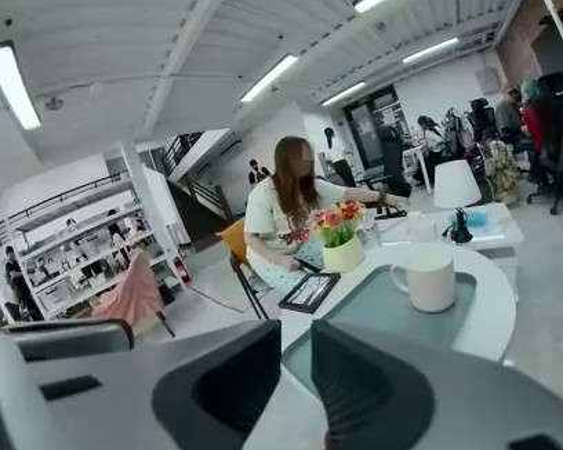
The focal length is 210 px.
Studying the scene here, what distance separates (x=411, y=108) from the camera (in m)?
4.279

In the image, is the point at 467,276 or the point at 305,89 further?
the point at 305,89

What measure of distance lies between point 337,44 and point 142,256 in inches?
156.81

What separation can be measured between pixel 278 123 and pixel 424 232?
480.9cm

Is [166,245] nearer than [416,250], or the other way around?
[416,250]

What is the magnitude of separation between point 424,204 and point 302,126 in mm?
3346

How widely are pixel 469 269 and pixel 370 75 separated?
5.452 metres

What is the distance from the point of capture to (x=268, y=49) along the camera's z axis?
2517 mm

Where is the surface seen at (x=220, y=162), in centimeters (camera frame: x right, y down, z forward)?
(-169.7, -171.6, 550.4)

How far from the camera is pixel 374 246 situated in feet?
3.707

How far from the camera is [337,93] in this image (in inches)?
177.80

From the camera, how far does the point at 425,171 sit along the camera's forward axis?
2.696 metres

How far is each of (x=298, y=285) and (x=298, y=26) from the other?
3266 millimetres

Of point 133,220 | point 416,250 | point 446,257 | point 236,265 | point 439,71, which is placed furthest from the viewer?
point 439,71

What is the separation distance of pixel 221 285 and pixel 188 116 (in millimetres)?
3268

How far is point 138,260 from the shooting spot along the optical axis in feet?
5.806

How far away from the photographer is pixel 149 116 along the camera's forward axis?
2.945 m

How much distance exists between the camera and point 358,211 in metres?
0.556

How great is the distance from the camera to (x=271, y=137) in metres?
5.017

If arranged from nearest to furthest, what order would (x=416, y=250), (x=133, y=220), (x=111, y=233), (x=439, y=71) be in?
(x=416, y=250) < (x=111, y=233) < (x=133, y=220) < (x=439, y=71)

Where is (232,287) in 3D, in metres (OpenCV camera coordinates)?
(-0.624, 0.797, 2.577)

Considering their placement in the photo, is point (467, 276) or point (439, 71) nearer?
point (467, 276)

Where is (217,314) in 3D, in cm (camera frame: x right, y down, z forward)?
(-66.6, 92.0, 203.9)
